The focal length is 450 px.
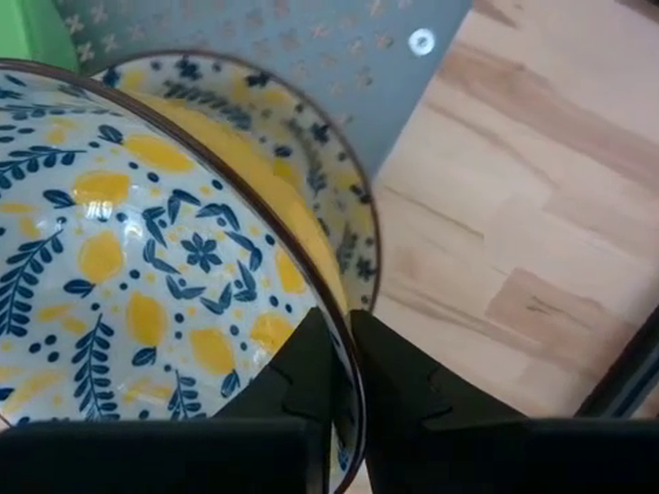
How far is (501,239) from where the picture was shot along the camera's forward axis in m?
0.33

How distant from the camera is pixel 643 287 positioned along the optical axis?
0.34 metres

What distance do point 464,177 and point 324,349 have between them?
26.4 cm

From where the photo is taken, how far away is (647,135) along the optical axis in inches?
12.31

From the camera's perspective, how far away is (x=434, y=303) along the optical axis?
0.34m

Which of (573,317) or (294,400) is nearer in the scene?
(294,400)

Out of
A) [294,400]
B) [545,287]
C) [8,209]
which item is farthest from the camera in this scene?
[545,287]

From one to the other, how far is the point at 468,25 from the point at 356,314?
0.26 m

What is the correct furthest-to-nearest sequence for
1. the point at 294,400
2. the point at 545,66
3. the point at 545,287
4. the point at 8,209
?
the point at 545,287, the point at 545,66, the point at 8,209, the point at 294,400

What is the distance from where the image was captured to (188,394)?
0.15 m

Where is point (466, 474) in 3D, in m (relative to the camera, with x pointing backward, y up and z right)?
(-0.047, -0.024, 0.014)

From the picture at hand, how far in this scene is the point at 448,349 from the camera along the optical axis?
350 mm

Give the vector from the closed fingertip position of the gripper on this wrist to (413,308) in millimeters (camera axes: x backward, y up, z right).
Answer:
(-233, -26, 61)

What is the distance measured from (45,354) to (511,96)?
0.30 metres

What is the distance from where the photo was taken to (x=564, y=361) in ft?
1.15

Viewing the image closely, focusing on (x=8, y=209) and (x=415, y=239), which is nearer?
(x=8, y=209)

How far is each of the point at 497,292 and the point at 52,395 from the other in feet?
0.97

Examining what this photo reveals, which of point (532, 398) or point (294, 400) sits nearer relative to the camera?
point (294, 400)

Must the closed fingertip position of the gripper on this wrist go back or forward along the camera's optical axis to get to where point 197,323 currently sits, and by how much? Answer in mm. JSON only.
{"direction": "forward", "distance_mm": 43}

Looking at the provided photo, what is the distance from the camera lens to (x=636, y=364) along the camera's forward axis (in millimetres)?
341

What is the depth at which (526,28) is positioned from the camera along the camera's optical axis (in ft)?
0.97

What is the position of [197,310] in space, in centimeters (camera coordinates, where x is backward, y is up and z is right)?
(-15.2, -2.2, -4.6)

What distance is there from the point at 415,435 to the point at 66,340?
0.13m

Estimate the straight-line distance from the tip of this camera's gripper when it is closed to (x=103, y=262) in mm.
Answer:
92

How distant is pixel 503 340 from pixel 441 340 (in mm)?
46

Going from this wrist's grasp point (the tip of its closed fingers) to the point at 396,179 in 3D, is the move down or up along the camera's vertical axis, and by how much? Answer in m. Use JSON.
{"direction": "up", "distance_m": 0.068}

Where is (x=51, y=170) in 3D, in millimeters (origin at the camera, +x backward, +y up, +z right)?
(-132, 24, -87)
